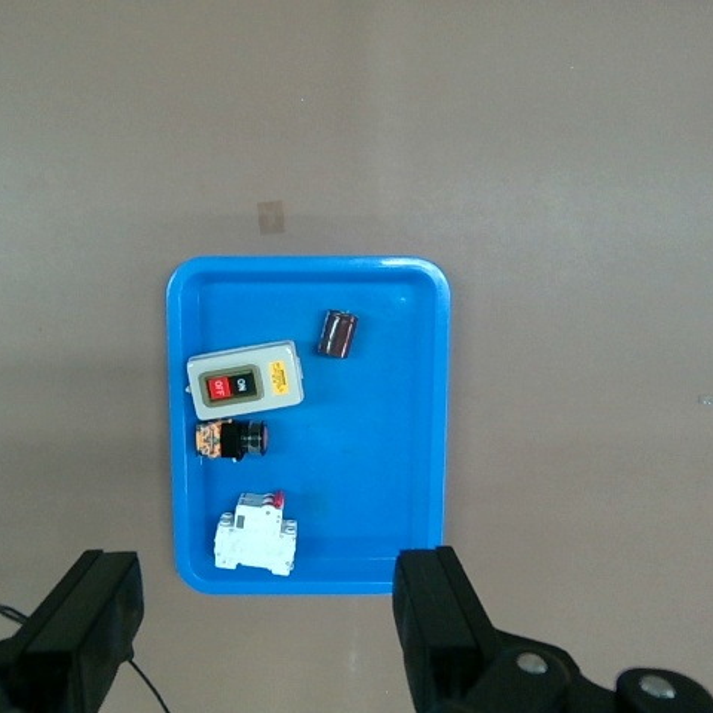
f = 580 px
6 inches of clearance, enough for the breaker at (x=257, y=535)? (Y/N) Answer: Y
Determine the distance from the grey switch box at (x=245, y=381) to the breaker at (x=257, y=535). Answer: 6.1 inches
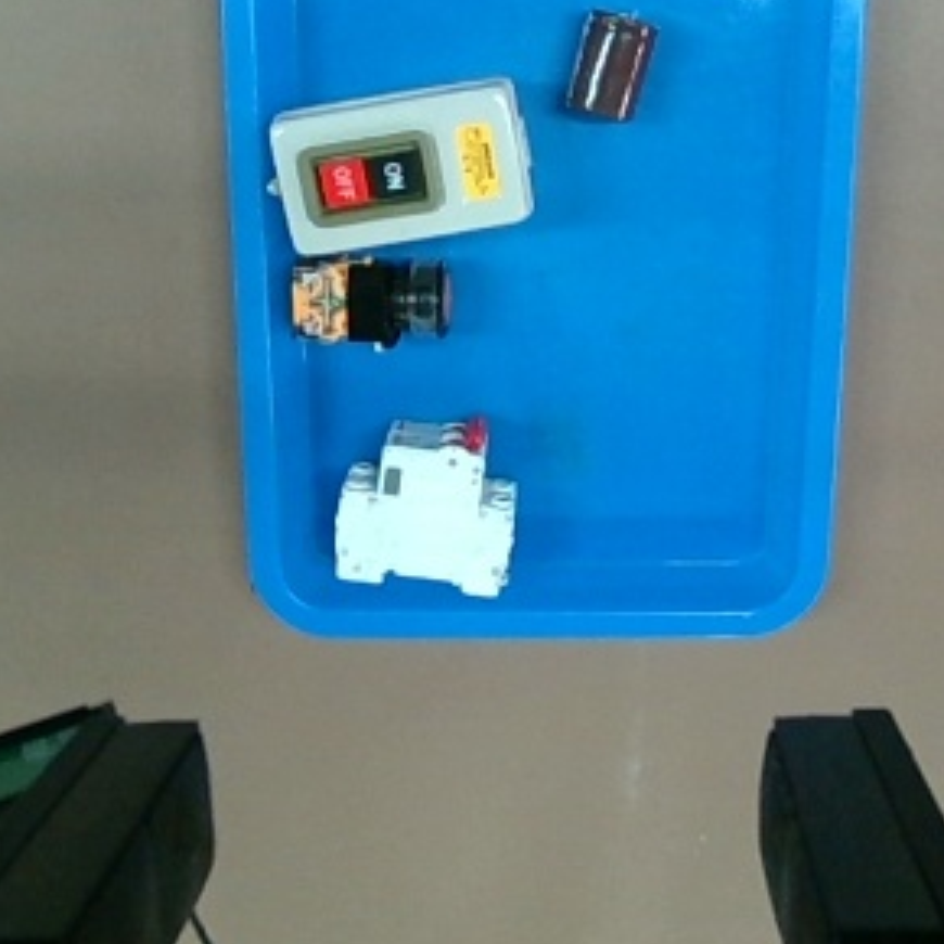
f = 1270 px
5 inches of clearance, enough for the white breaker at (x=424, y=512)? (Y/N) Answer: Y
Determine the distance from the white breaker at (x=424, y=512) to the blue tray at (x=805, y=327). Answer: 7.4 inches
